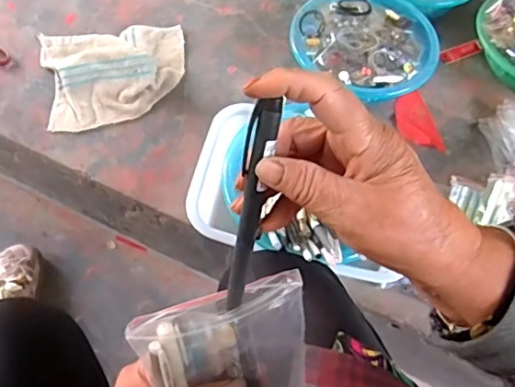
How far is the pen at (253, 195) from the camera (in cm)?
29.9
